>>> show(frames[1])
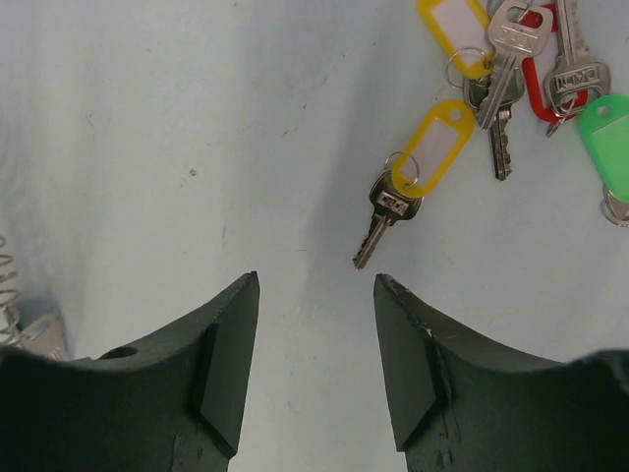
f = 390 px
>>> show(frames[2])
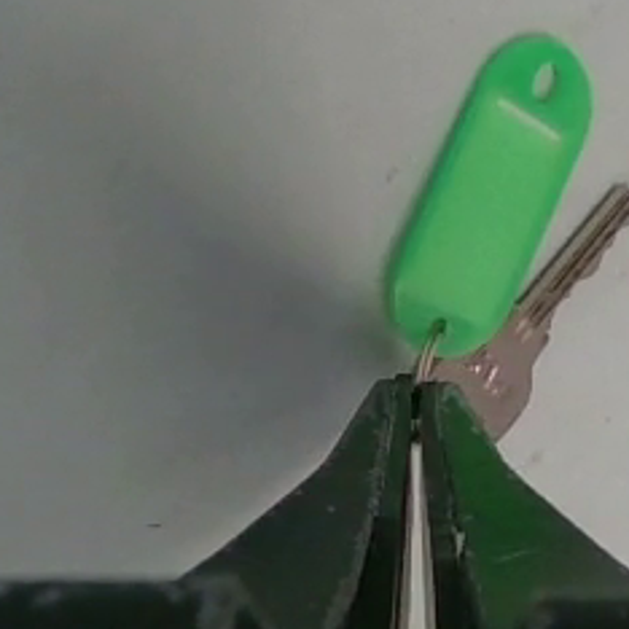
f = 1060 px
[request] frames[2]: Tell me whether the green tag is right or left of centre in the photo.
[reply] right
